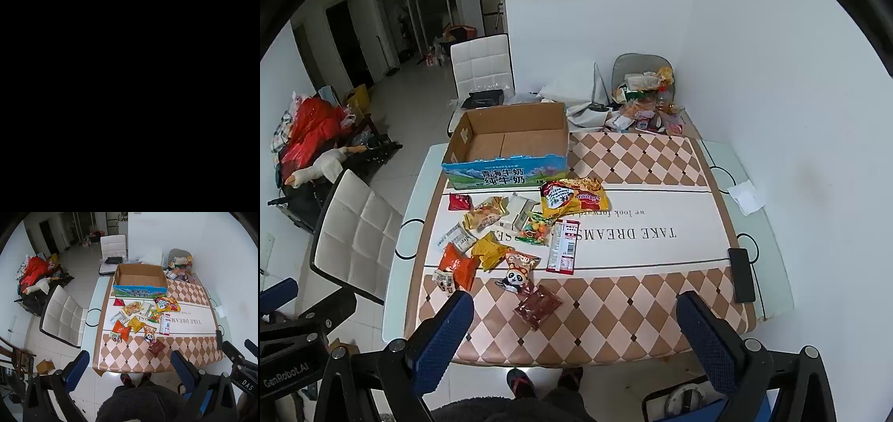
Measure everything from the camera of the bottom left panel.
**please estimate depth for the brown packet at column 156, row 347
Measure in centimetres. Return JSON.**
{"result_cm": 52}

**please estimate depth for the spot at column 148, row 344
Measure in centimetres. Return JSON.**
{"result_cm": 52}

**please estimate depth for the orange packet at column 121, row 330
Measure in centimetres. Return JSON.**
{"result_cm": 55}

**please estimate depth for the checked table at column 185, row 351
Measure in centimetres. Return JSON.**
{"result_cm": 51}

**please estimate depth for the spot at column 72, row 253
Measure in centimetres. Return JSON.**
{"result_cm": 247}

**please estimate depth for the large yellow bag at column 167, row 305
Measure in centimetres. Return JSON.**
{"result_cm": 62}

